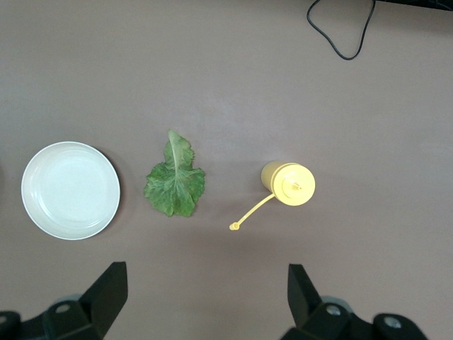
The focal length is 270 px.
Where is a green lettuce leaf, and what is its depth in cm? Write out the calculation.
Location: (173, 189)
Endpoints: (162, 211), (191, 150)
Size in the image = sqrt((191 - 162)^2 + (211 - 150)^2) = 68 px
Real size ≈ 14.0 cm
Depth = focal length * real size / size in the image = 270 * 14.0 / 68 = 55.6 cm
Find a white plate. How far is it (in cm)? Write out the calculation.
Location: (69, 180)
Endpoints: (35, 155), (106, 226)
Size in the image = sqrt((106 - 35)^2 + (226 - 155)^2) = 100 px
Real size ≈ 19.7 cm
Depth = focal length * real size / size in the image = 270 * 19.7 / 100 = 53.2 cm
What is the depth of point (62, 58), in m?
0.550
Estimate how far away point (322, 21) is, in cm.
54.5
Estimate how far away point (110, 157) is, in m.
0.563
